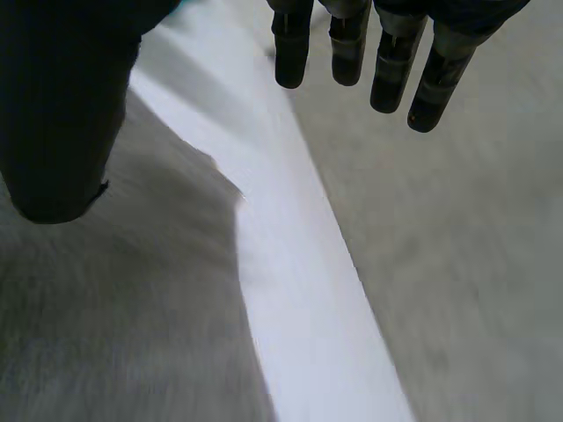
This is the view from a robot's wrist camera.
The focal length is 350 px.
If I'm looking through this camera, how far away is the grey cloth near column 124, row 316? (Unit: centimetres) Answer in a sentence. I'd say 18.7 centimetres.
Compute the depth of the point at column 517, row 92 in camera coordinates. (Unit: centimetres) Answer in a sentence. The camera is 58.8 centimetres from the point at column 517, row 92.
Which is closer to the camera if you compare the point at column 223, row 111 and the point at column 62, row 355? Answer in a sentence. That would be the point at column 62, row 355.
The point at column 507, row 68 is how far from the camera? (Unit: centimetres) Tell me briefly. Roughly 60.6 centimetres.
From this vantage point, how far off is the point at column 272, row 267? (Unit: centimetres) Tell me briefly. Maybe 35.7 centimetres.
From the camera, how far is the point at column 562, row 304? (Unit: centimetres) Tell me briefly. 49.1 centimetres, roughly.
